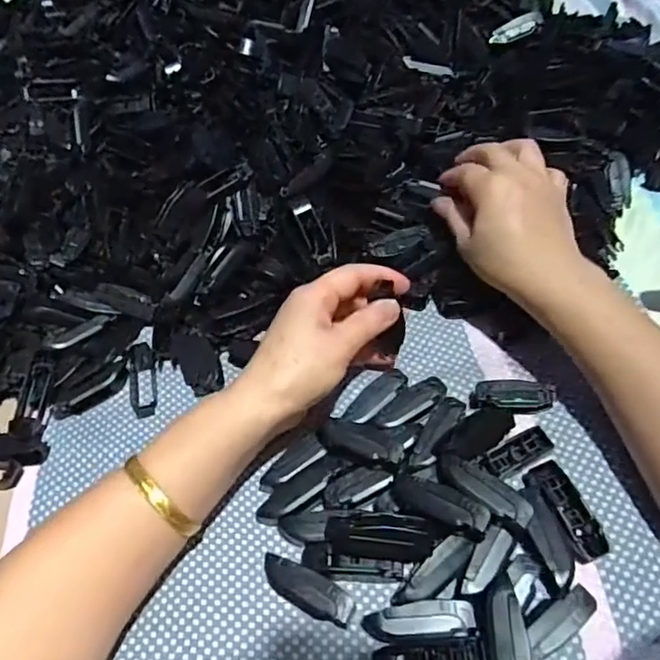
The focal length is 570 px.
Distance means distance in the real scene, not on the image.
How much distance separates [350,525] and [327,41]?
1.438ft

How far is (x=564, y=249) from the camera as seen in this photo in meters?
0.346

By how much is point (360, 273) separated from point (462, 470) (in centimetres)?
13.3

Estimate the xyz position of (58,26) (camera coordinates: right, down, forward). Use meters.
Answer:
(-0.247, -0.276, 0.519)

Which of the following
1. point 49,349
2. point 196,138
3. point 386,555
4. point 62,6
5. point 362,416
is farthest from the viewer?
point 62,6

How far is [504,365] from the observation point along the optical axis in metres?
0.386

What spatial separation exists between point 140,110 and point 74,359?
0.205 metres

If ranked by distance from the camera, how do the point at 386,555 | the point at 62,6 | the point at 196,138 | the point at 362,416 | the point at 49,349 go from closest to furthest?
1. the point at 386,555
2. the point at 362,416
3. the point at 49,349
4. the point at 196,138
5. the point at 62,6

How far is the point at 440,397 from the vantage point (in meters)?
0.363

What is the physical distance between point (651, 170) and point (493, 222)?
21.7 cm

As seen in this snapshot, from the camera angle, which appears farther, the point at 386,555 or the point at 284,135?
the point at 284,135

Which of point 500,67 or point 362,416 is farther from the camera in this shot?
point 500,67

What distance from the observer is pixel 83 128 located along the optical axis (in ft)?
1.500

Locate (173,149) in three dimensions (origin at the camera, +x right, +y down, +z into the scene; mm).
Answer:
(-122, -140, 444)

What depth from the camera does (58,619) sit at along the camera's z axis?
264mm

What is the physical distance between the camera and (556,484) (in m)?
0.323

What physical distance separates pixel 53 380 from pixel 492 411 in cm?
29.7

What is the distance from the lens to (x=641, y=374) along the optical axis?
1.046 ft

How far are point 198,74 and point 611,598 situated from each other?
0.468 m

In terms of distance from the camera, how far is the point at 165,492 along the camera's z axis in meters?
0.293

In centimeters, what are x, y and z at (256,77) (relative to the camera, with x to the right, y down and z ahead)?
(-6.1, -21.2, 47.9)

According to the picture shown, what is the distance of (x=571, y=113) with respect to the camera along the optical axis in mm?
501

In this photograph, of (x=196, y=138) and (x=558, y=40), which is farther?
(x=558, y=40)
